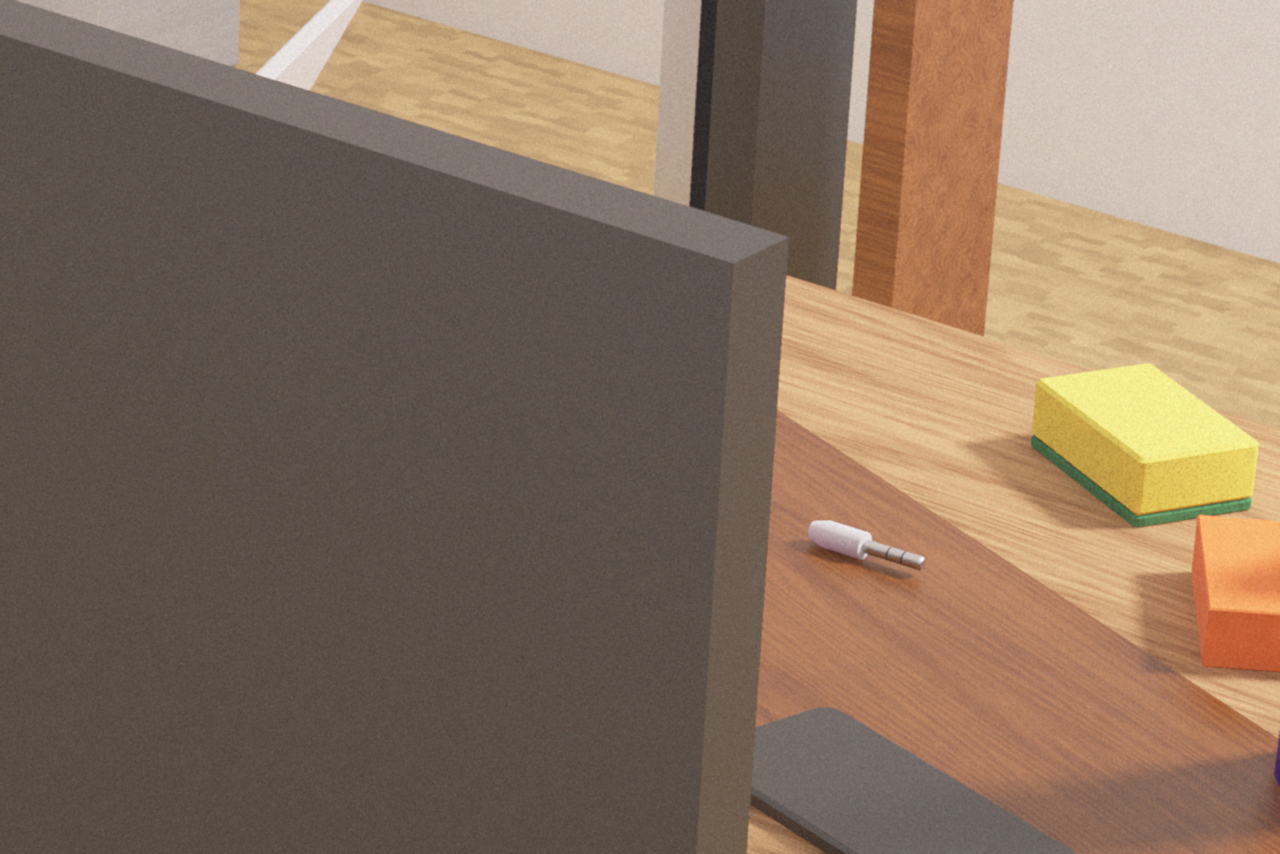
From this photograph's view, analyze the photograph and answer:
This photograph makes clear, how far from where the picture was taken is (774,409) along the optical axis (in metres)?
0.931

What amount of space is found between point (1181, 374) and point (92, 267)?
3581 mm

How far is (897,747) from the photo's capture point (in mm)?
1811

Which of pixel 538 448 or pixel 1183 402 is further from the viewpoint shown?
pixel 1183 402

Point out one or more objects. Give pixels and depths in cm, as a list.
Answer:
- sponge (1143, 445): 203.8 cm

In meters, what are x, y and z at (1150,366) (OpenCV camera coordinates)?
(0.244, -0.029, 2.125)

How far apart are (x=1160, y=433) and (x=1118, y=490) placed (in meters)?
0.034

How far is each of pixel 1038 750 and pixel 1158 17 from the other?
121.06 inches

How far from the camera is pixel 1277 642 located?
1904 mm

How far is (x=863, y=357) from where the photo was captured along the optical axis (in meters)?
2.208

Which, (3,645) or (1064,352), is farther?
(1064,352)

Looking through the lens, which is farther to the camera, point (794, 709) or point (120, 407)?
point (794, 709)

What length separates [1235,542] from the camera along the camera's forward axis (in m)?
1.962

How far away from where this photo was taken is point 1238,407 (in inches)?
175.52

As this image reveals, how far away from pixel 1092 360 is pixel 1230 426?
2.496 m

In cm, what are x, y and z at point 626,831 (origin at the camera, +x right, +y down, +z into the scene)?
(-0.3, 8.8, 96.7)

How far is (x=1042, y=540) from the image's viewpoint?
2021 millimetres

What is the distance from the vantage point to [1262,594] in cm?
191.4
